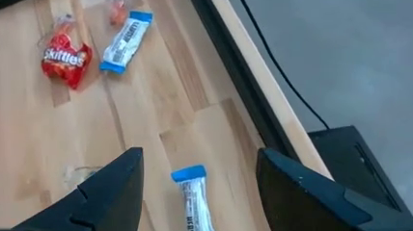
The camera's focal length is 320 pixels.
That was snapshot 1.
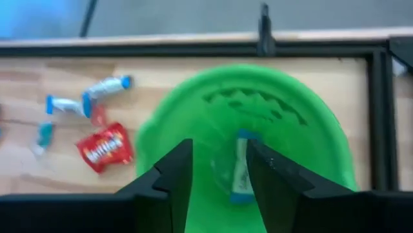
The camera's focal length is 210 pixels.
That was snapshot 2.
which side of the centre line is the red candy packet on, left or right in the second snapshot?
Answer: Left
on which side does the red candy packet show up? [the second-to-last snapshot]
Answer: Left
